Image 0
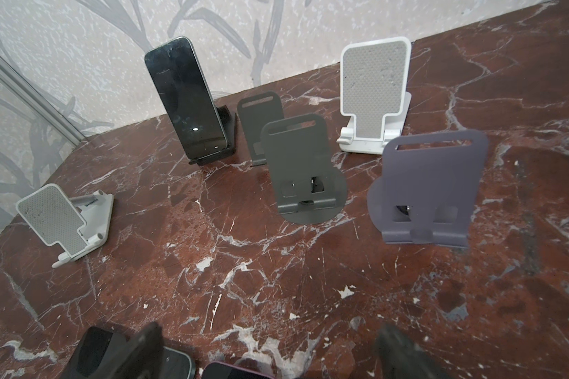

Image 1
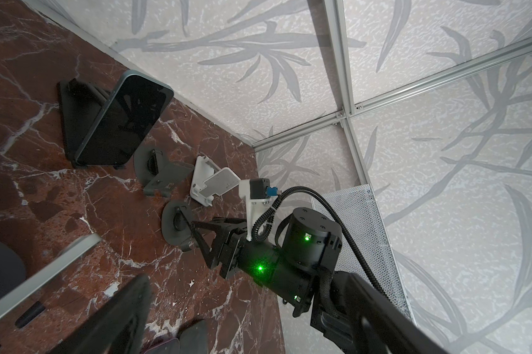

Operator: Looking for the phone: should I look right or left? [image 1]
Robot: Left.
